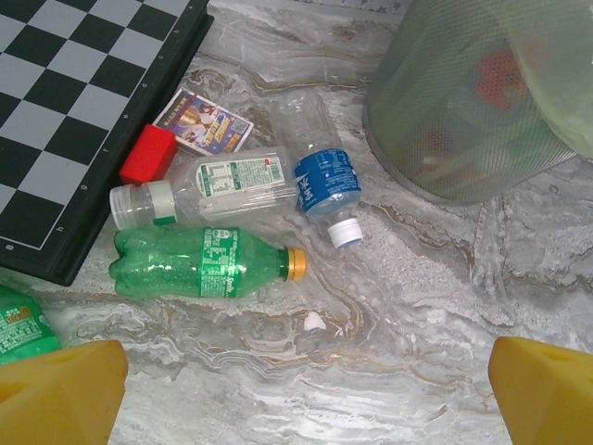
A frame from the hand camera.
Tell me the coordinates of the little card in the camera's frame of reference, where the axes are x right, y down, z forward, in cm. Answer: -10.1, -10.4, 38.0
